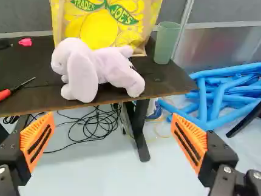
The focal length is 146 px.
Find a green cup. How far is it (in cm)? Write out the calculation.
Position in the image: (166, 42)
Edge pixels: (164, 64), (169, 21)
Apparent size = √((169 − 164)² + (64 − 21)²) = 43 px
Real size ≈ 18.0 cm
Depth = focal length × real size ÷ apparent size = 146 × 18.0 ÷ 43 = 61.1 cm
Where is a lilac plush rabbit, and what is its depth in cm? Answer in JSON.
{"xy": [95, 71], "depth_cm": 43.4}
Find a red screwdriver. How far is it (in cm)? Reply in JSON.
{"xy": [4, 95], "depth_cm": 49.6}
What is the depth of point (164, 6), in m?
0.943
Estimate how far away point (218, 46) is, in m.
1.204
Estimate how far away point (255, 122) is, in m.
1.204
